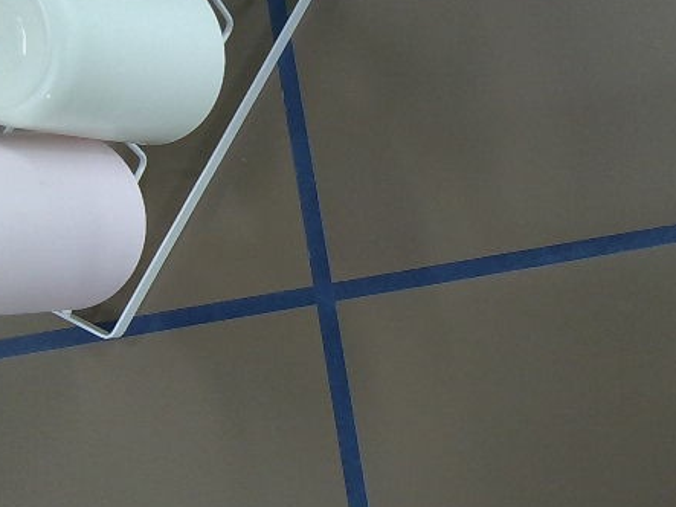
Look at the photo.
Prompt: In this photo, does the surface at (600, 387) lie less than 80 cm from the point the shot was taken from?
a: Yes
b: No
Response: a: Yes

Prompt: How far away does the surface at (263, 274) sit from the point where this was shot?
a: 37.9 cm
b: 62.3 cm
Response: a: 37.9 cm

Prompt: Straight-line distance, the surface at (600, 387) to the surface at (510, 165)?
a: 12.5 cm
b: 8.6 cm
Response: a: 12.5 cm

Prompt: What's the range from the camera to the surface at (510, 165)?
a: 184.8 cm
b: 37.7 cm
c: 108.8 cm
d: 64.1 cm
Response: b: 37.7 cm

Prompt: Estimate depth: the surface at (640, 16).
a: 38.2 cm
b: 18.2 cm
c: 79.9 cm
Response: a: 38.2 cm

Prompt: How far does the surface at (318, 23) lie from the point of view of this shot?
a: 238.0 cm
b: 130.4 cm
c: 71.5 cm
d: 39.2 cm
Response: d: 39.2 cm

